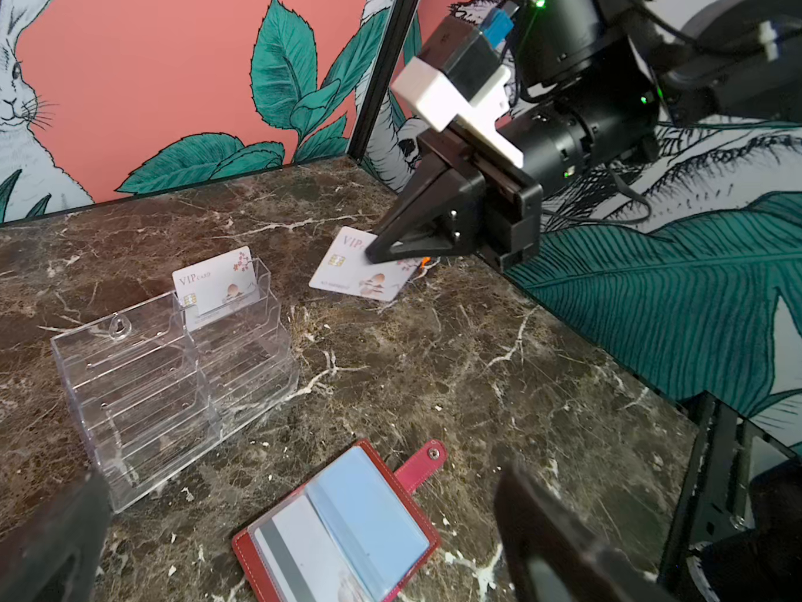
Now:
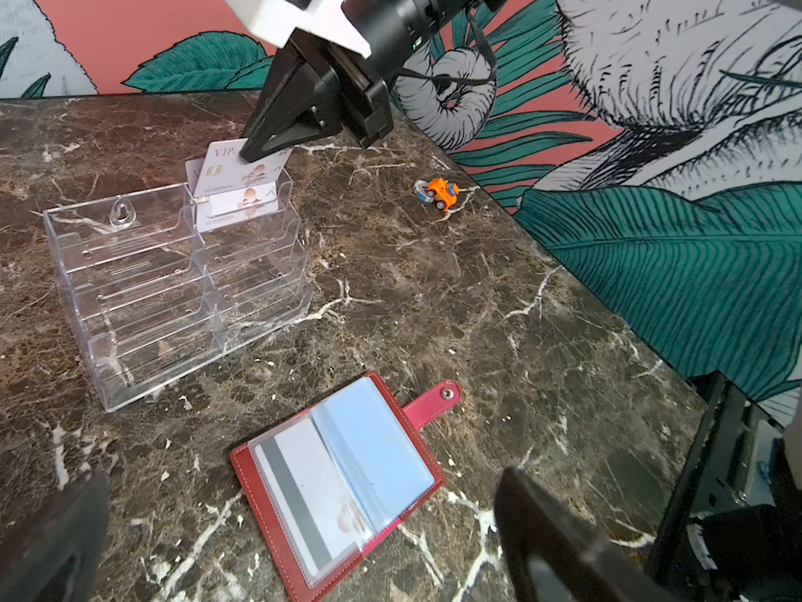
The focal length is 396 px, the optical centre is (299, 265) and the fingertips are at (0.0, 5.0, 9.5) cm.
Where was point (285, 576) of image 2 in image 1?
out of view
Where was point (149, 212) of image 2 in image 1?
[143, 321]
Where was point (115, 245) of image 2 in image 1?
[115, 357]
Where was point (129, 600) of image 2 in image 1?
out of view
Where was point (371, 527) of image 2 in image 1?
[371, 599]
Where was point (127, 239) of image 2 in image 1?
[126, 349]
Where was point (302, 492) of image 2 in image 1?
[301, 571]
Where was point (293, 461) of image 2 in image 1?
[291, 540]
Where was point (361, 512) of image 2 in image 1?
[361, 585]
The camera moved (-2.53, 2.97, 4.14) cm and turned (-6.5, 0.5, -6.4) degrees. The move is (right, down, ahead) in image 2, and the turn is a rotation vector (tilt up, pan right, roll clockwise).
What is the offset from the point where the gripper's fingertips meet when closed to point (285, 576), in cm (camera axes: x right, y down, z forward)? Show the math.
In image 1: out of view, so can't triangulate
Depth: about 25.9 cm
Right of the camera: about -0.9 cm
Down from the camera: about 19.1 cm
Offset = (right, down, depth) - fingertips = (-0.9, 19.1, 25.9) - (0.0, 5.0, 9.5) = (-0.9, 14.1, 16.4) cm
Between the fingers? no
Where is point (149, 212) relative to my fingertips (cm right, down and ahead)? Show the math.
In image 1: (143, 321)
Lens distortion: small, but non-square pixels can throw off triangulation
Depth: about 30.6 cm
Right of the camera: about -11.6 cm
Down from the camera: about -3.8 cm
Offset = (right, down, depth) - fingertips = (-11.6, -3.8, 30.6) - (0.0, 5.0, 9.5) = (-11.6, -8.8, 21.1) cm
Between the fingers? no
